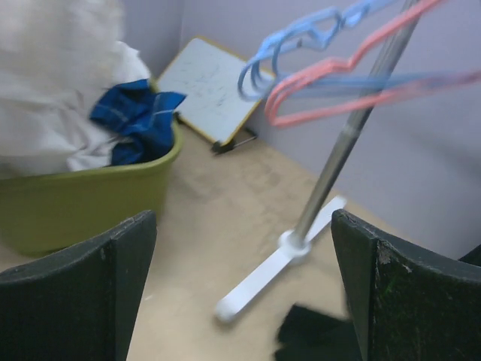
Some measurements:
In photo terms, if a rope tied to the blue cloth near [140, 120] is pulled rightwards, does the blue cloth near [140, 120] move toward the centre or away from the centre?
[A] away from the centre [B] toward the centre
Answer: [B] toward the centre
Scanning the photo from its right edge to its left, does the centre come after or before the blue cloth near [140, 120]?
[A] before [B] after
Answer: [A] before
